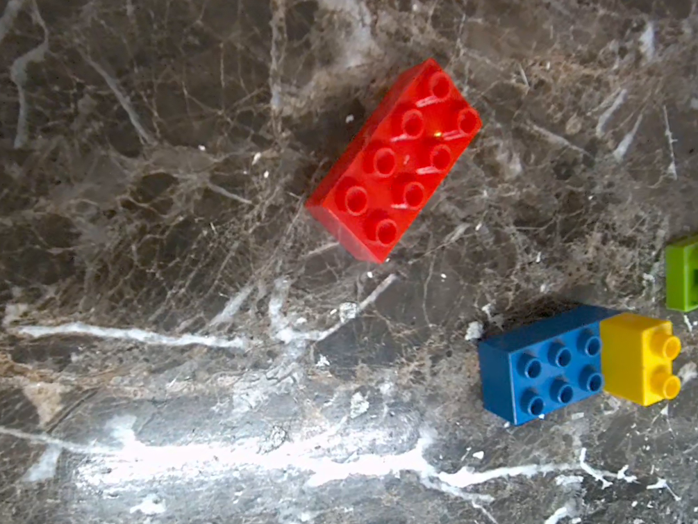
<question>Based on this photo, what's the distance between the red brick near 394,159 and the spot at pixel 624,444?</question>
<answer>20.9 cm</answer>
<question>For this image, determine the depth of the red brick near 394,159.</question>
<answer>17.1 cm</answer>
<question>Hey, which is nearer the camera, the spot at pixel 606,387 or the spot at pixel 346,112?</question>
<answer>The spot at pixel 346,112</answer>
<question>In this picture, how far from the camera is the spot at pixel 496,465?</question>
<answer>23.8 cm</answer>
